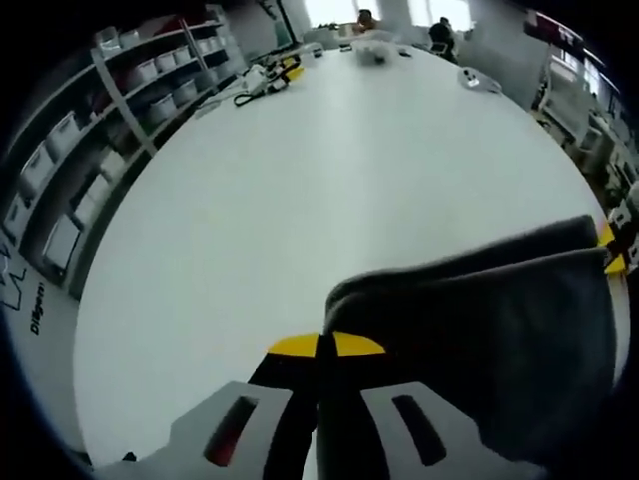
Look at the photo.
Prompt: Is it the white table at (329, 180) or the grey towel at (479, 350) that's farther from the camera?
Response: white table

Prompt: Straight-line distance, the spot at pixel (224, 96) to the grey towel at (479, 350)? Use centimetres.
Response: 110.0

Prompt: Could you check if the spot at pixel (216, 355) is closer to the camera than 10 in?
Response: Yep.

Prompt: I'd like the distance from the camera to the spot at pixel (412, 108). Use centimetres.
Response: 29.1

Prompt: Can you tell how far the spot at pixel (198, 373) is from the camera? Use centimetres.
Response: 14.2

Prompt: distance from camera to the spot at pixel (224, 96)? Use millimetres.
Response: 721

